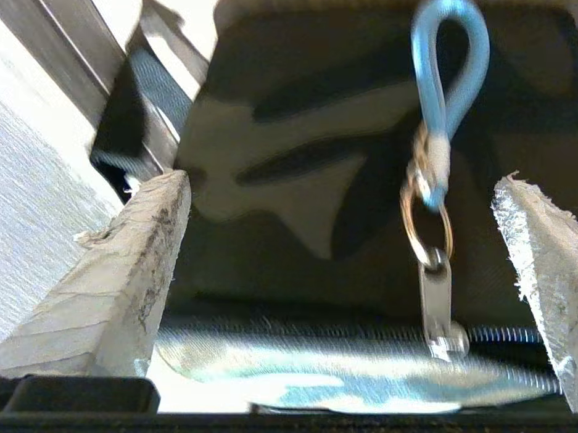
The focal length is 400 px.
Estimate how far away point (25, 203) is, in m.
0.22
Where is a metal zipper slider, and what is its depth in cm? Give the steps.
Position in the image: (445, 333)
Edge pixels: (429, 269), (452, 359)
Size in pixels = √((452 - 429)² + (359 - 269)²) = 93 px
Physical size ≈ 3.0 cm
Distance from the camera = focal length × physical size / size in pixels = 400 × 3.0 / 93 = 12.9 cm
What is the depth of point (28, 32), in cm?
20.4
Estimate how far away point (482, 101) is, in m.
0.17
